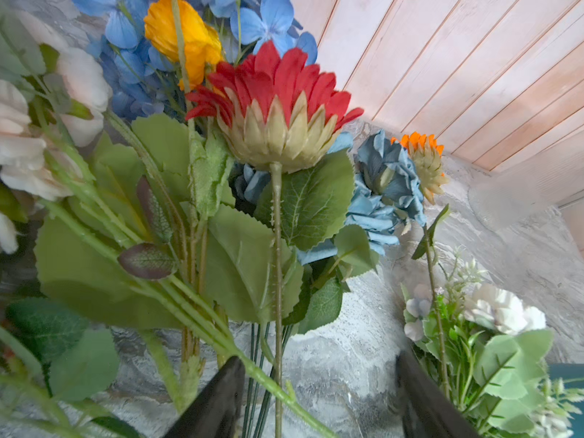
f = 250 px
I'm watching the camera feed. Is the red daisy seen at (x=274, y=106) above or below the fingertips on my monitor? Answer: Above.
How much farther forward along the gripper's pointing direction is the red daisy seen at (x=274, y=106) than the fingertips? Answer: 73 mm.
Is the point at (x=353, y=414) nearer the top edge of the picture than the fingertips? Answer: No.
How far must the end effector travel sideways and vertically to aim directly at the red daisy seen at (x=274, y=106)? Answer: 20 mm to the left, 83 mm up.
